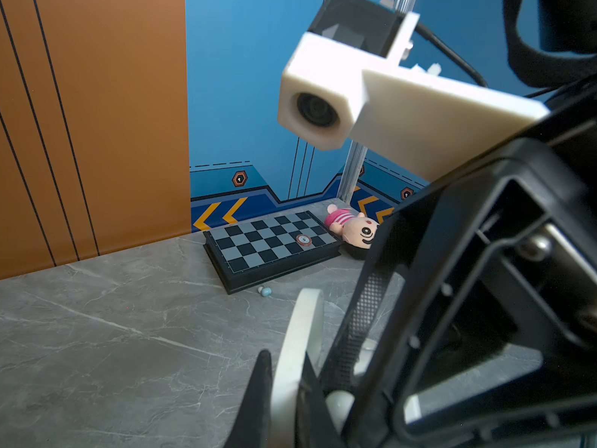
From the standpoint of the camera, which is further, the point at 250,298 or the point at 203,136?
the point at 203,136

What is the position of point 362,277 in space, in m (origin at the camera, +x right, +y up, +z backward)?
(0.027, -0.021, -0.112)

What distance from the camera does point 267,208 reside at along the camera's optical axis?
0.80m

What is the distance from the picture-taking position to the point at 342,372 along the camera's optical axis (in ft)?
0.32

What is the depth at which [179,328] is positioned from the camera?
42.2cm

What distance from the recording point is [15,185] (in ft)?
1.27

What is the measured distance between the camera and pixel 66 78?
368mm

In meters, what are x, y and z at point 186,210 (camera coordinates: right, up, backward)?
(-0.281, 0.032, -0.612)

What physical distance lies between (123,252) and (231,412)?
38.5 centimetres

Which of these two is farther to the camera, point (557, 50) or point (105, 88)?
point (105, 88)

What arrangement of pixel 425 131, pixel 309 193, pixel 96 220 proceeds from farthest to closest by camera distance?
pixel 309 193 > pixel 96 220 > pixel 425 131

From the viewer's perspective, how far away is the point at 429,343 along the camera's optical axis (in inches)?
2.72

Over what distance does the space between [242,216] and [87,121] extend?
41.4 centimetres

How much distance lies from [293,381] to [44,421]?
16.25 inches

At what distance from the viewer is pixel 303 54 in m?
0.09

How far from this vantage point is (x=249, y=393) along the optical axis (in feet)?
0.23

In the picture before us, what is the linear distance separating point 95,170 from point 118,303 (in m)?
0.24

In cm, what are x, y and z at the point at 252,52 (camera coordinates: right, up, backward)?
(-10.2, 34.8, -53.8)

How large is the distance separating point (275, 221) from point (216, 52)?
0.38m

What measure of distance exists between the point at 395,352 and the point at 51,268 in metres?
0.63

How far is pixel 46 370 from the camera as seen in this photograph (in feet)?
1.08

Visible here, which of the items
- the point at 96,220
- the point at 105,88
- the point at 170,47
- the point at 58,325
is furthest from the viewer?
the point at 96,220

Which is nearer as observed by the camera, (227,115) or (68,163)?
(68,163)
